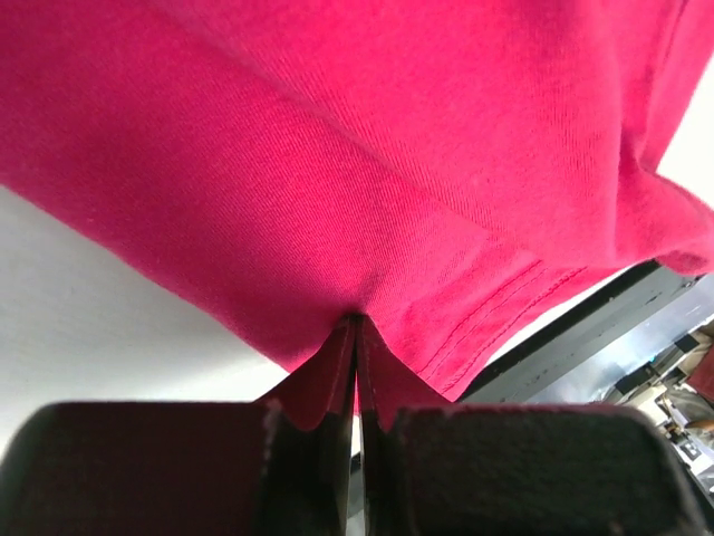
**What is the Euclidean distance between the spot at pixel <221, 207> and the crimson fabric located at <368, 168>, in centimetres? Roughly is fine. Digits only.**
4

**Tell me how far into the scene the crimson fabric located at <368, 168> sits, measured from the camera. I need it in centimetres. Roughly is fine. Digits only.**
11

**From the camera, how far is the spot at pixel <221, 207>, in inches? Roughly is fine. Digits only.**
4

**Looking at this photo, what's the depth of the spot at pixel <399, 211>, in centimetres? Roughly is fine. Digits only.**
12

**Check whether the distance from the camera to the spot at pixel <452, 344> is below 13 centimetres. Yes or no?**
No

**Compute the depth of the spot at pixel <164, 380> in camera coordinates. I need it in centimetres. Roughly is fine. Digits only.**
13

